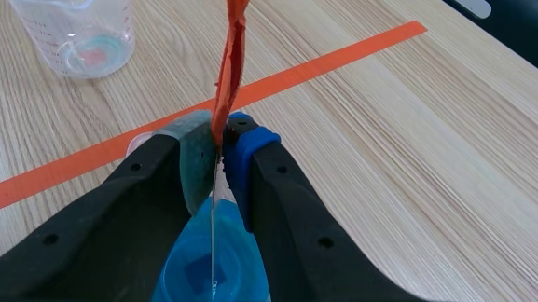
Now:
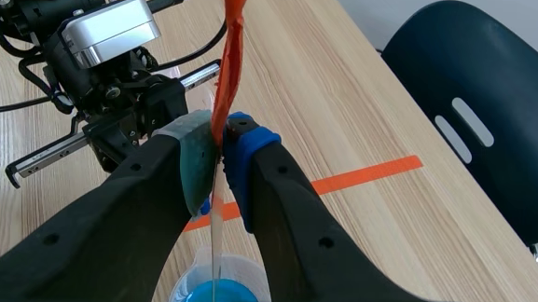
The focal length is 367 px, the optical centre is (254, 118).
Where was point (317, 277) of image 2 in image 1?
on the gripper
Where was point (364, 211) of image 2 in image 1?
[371, 89]
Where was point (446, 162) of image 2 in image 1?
[453, 23]
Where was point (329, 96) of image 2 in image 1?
out of view
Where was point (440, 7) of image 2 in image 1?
out of view
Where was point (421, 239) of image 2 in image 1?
[452, 108]
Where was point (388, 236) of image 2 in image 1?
[409, 112]
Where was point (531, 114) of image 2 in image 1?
out of view
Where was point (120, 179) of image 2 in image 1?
on the gripper
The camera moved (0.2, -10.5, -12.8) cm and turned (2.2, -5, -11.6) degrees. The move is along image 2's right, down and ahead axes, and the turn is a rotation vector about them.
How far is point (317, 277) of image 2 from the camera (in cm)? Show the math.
In image 1: it moves with the camera, so can't triangulate
Estimated depth ≈ 5.8 cm
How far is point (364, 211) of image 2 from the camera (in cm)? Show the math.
In image 1: (371, 89)
Lens distortion: small
Without the rotation = (371, 89) rotated by (-2.2, 5, 11.6) degrees = (409, 130)
Shift in y = 130 − 211 = -81 px
Pixels from centre = 130 − 118 = 12 px
Depth = (focal length × move down − pixels from centre × move ahead) / shift = (367 × (-10.5) − 12 × (-12.8)) / (-81) = (-3853.5 − (-153.6)) / (-81) = -3699.9 / (-81) = 45.7 cm
